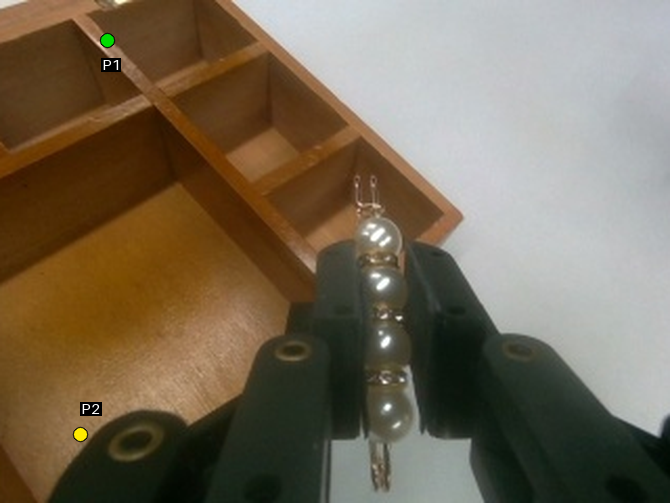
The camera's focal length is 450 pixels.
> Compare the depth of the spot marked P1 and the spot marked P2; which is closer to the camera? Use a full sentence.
Looking at the spot marked P1 and the spot marked P2, what sits nearer the lens is the spot marked P2.
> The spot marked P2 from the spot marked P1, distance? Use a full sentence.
The distance separating the spot marked P2 and the spot marked P1 is roughly 16.8 centimetres.
